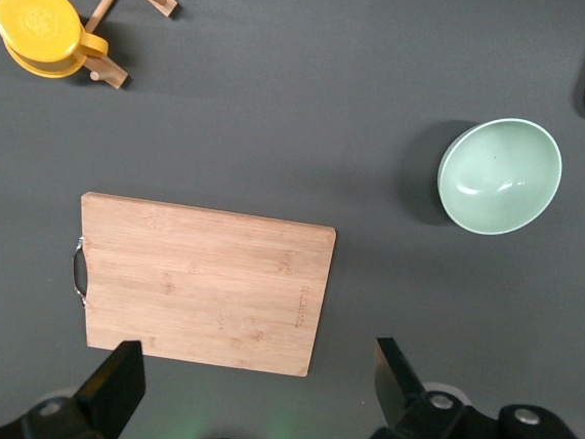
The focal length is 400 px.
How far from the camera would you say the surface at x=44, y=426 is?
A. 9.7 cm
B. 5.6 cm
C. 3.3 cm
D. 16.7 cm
A.
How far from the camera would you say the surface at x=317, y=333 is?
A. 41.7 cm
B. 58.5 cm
B.
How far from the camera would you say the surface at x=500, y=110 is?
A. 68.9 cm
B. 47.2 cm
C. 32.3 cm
B.
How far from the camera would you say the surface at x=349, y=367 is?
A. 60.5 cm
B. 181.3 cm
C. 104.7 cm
A.
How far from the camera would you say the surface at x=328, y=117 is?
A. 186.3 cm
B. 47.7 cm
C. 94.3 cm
B.
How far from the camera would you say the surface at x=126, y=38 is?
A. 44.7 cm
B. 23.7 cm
A.
